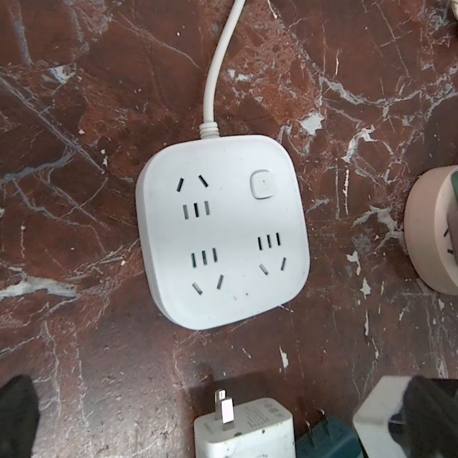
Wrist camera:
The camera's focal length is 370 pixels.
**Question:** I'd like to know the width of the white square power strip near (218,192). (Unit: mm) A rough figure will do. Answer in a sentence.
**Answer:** The real-world width of the white square power strip near (218,192) is close to 100 millimeters.

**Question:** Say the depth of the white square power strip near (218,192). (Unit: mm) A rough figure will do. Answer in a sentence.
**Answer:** Along the camera's viewing axis, the white square power strip near (218,192) is 210 millimeters out.

